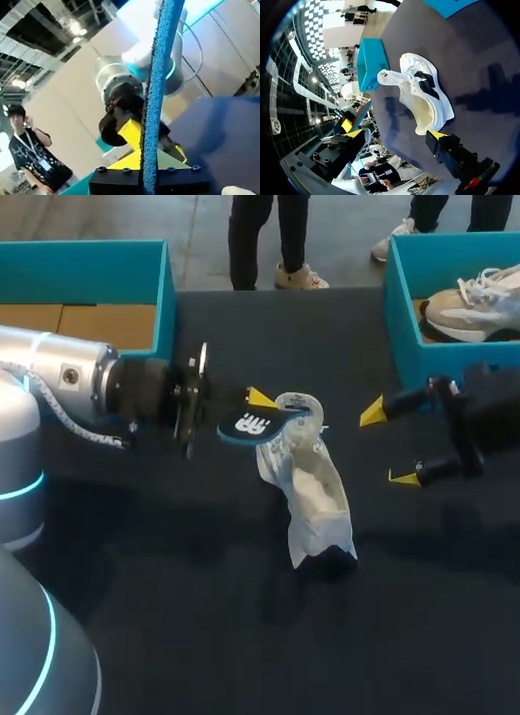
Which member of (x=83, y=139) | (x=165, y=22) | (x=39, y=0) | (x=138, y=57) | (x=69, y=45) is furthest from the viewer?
(x=69, y=45)

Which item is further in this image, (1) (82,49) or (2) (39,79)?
(2) (39,79)

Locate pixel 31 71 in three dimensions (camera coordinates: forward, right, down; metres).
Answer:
(6.463, -4.067, -0.954)

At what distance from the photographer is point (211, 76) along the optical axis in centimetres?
223.6

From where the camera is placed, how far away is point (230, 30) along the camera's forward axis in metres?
2.156

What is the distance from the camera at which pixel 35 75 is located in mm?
6639

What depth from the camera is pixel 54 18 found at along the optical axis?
16.541 ft

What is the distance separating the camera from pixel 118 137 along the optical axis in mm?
336

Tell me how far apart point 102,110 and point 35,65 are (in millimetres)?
5325

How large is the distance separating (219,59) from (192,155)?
2.073 m

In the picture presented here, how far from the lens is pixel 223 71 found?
7.314 feet

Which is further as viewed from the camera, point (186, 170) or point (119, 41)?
point (119, 41)

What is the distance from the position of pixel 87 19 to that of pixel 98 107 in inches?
196.49

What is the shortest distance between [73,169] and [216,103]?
93.89 inches

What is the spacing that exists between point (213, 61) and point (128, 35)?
1.219 meters

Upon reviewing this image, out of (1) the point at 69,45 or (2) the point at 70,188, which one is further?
(1) the point at 69,45

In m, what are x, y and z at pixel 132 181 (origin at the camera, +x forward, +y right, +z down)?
(0.076, 0.000, 0.039)

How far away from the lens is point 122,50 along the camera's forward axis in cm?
213.8

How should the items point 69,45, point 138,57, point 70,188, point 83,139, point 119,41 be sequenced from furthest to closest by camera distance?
point 69,45 > point 83,139 > point 119,41 > point 70,188 > point 138,57

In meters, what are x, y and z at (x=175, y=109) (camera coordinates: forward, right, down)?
(2.251, 0.584, 0.163)

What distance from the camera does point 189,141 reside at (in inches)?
26.15

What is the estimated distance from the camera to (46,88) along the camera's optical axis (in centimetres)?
234.6

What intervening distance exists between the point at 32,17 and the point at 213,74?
5115 mm
